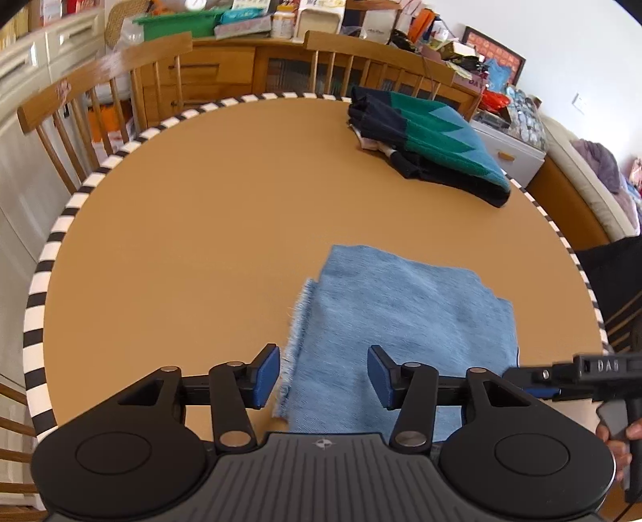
Prompt: Could you estimate how far the spot at pixel column 259, row 106 is from the camera? Answer in a sentence.
Response: It's roughly 49.4 cm from the lens.

Prompt: How much distance separates the camera from the spot at pixel column 196, row 424? Answer in a sentence.
Response: It's about 19.6 cm away.

Prompt: Roughly how far is the spot at pixel column 188, row 369 from the spot at pixel column 524, row 158 in the actual scene? Answer in a sentence.
Response: The distance is about 144.3 cm.

